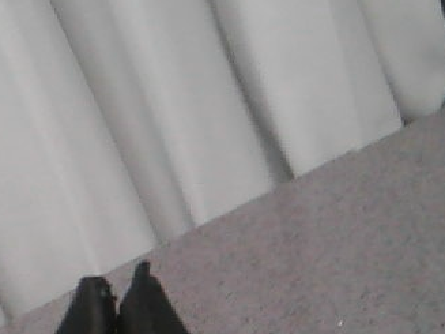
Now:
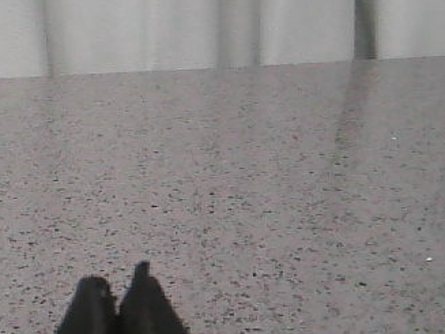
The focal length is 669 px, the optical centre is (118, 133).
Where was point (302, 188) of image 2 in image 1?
out of view
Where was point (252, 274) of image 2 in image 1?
out of view
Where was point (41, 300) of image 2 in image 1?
out of view
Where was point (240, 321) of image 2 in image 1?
out of view
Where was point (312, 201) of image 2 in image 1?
out of view
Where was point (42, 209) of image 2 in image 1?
out of view
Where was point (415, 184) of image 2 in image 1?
out of view
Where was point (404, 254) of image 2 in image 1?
out of view
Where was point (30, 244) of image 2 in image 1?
out of view
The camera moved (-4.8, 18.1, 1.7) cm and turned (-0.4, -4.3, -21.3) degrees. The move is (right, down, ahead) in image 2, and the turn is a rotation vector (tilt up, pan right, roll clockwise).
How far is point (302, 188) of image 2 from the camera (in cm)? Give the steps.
Match in image 1: out of view, so can't triangulate
Depth: about 38.8 cm
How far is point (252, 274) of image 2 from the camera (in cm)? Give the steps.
Match in image 1: out of view, so can't triangulate
Depth: about 30.4 cm
